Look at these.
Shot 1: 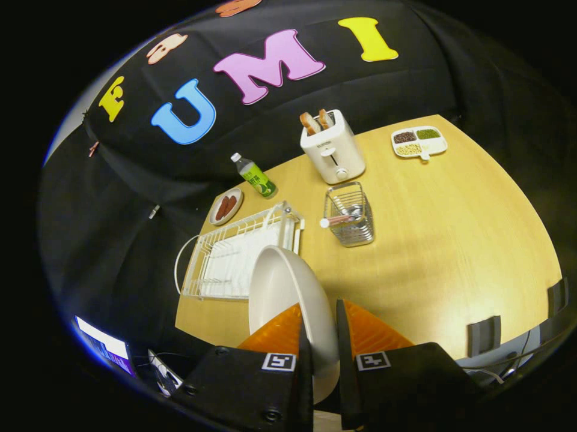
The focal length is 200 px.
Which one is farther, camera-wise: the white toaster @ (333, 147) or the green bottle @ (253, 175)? green bottle
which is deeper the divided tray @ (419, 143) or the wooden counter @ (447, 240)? divided tray
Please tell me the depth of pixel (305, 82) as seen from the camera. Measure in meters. 0.559
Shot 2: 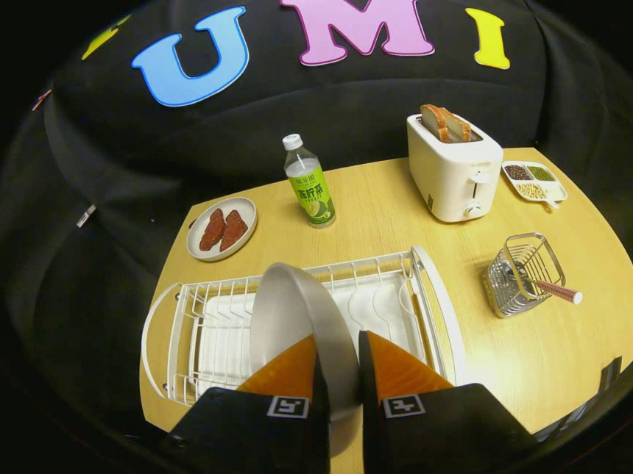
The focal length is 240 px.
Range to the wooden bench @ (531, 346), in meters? 0.197
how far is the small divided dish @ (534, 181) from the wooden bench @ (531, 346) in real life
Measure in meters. 0.431
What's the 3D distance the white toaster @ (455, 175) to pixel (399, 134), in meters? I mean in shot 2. 0.356
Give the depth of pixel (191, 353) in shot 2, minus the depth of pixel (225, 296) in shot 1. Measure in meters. -0.146
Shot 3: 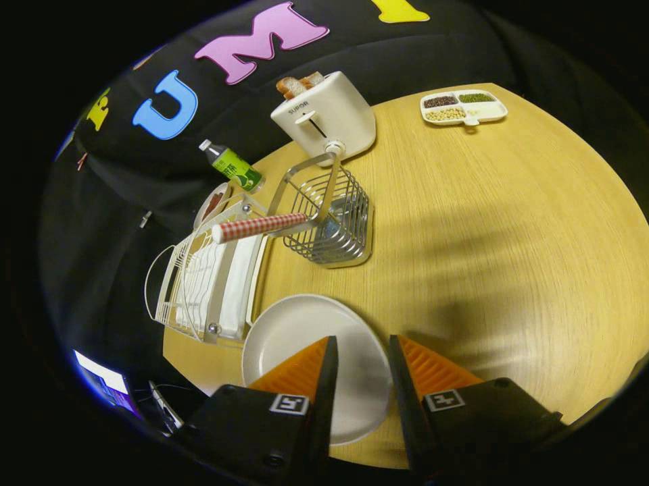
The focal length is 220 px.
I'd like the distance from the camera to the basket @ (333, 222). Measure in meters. 0.195
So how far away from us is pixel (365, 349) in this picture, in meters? 0.174
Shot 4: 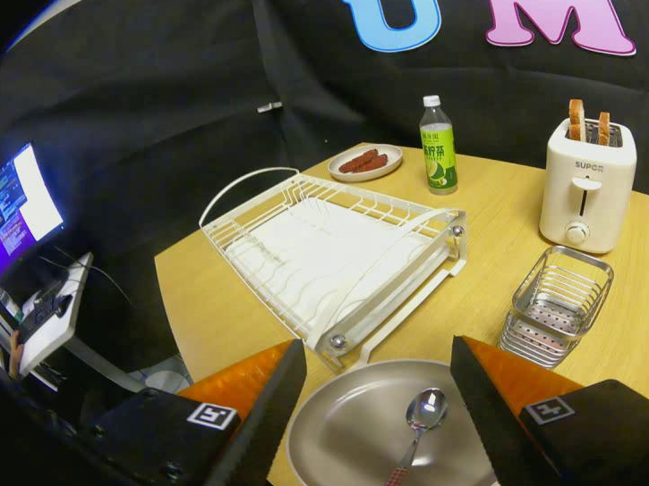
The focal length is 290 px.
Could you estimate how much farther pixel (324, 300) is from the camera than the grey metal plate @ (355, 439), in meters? 0.162
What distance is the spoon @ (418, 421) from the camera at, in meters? 0.189
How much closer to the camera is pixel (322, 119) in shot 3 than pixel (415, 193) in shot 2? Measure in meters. 0.194
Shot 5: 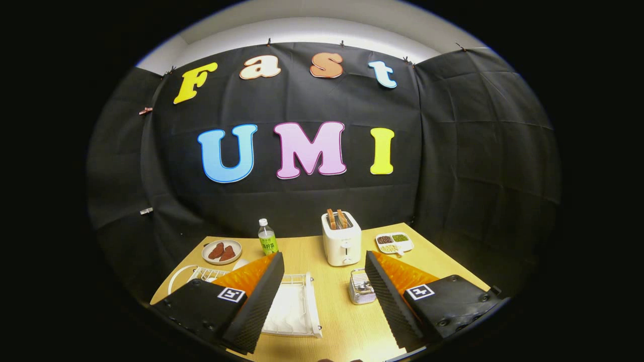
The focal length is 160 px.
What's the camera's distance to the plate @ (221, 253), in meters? 0.547
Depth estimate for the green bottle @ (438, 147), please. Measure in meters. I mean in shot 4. 0.451
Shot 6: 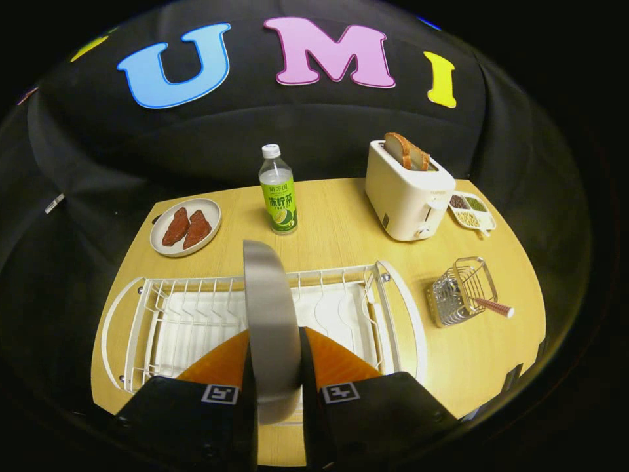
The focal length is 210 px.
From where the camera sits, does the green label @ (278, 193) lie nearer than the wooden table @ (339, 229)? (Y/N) Y
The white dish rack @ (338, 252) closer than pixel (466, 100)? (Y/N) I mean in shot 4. Y
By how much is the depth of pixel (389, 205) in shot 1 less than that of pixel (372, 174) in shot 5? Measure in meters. 0.486
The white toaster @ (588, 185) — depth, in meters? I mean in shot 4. 0.224
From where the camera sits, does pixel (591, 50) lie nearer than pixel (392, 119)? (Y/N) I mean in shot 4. Y
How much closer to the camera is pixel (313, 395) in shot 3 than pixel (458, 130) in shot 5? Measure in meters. 0.638
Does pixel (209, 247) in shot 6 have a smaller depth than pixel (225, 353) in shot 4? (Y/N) N
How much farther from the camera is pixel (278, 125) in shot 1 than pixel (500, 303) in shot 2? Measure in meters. 0.468
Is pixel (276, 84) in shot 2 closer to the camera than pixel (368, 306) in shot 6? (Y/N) N
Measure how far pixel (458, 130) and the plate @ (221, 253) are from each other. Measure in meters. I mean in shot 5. 1.470
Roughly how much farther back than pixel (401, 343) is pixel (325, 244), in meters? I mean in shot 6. 0.159
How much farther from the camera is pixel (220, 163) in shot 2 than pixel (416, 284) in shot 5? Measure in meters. 0.540
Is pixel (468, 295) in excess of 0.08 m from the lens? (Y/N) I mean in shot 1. Y
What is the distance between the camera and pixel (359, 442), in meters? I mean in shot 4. 0.199
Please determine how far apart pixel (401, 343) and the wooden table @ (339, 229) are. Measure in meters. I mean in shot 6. 0.292
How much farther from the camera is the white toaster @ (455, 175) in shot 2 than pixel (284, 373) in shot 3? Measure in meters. 0.214
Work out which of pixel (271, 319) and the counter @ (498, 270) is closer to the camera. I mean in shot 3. counter @ (498, 270)
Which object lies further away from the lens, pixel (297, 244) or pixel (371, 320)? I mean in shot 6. pixel (297, 244)
